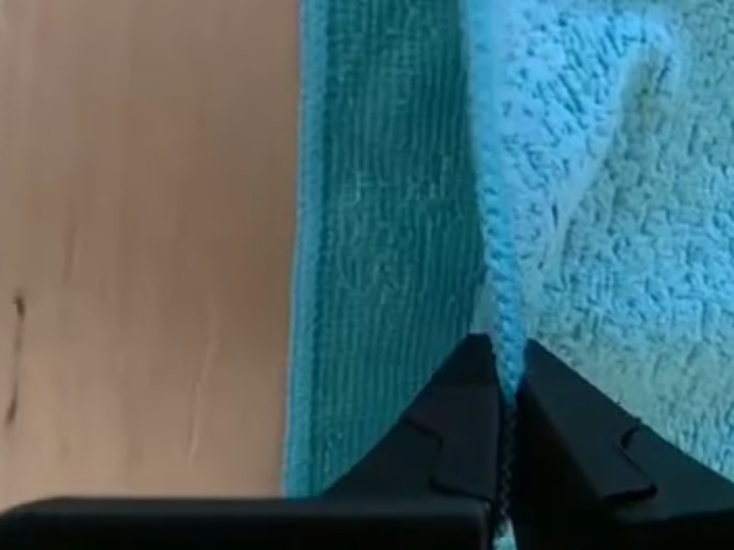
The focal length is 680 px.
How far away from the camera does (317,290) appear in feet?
0.384

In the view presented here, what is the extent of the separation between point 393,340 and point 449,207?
2.6 cm

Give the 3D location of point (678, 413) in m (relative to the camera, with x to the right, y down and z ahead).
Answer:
(0.067, 0.030, 0.140)

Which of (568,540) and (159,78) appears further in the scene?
(159,78)

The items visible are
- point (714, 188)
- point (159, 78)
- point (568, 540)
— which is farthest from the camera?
point (714, 188)

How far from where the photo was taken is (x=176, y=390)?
0.116 meters

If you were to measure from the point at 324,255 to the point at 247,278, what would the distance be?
1.3 cm

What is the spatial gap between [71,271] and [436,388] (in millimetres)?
59

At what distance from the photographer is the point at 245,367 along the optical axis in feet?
0.388

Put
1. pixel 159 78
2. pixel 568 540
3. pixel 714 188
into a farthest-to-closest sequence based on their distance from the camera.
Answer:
pixel 714 188
pixel 159 78
pixel 568 540

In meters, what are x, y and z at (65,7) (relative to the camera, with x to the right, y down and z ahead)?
(-0.041, -0.037, 0.096)

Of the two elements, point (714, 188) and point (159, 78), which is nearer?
point (159, 78)

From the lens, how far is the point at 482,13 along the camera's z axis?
110 millimetres

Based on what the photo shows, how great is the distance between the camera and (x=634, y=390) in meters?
0.135

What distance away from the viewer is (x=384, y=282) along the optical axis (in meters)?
0.118

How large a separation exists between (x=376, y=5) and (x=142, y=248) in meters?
0.053

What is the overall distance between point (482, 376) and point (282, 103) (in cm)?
5.3

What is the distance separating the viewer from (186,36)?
10.1 centimetres

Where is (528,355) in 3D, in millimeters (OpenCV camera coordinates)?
(23, 11, 93)

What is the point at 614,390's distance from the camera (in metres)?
0.134

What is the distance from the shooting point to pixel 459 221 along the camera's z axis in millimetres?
117
